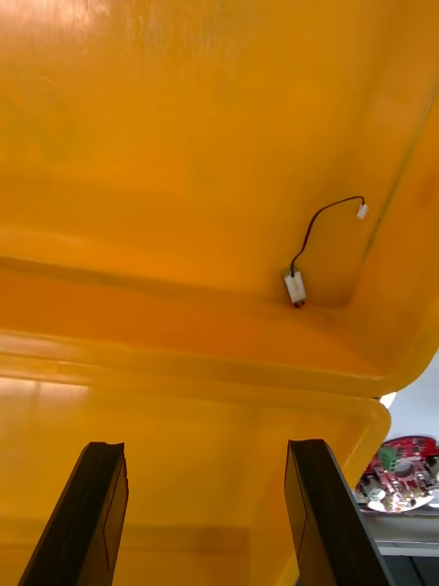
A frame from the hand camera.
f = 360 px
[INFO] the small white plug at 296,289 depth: 23.3 centimetres
